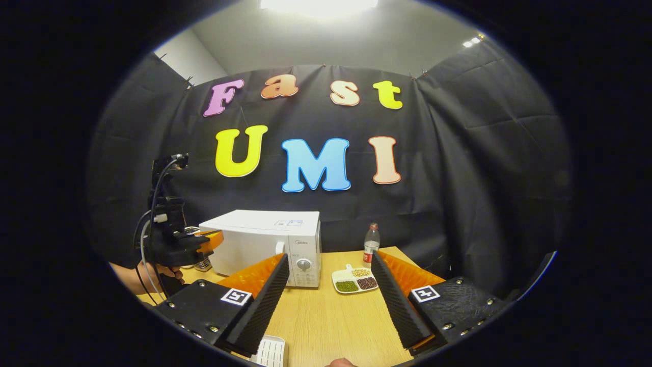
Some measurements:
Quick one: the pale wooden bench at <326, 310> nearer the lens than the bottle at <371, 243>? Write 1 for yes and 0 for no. 1
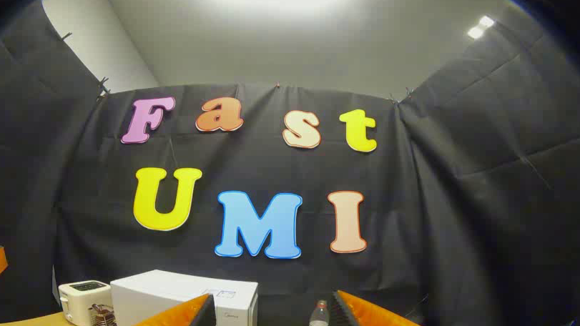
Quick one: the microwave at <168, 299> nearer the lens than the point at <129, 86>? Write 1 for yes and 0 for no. 1
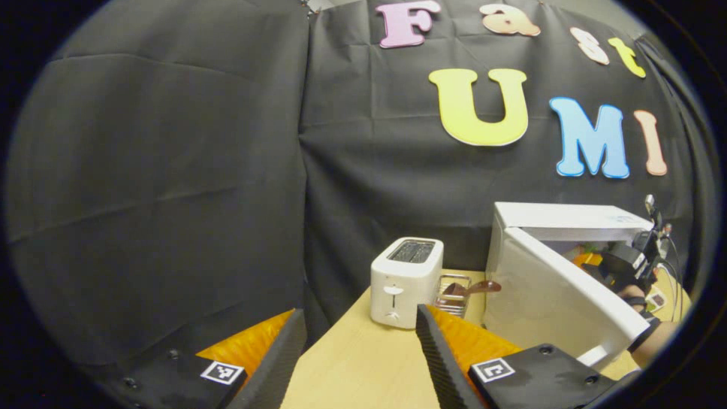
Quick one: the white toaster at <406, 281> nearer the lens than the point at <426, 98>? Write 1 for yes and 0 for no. 1
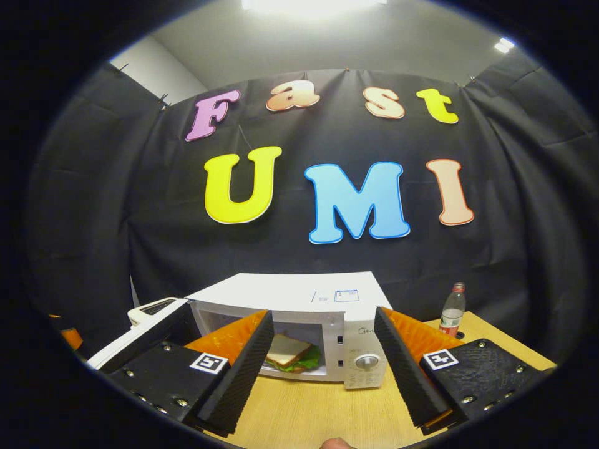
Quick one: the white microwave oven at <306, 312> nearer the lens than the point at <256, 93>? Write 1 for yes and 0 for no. 1
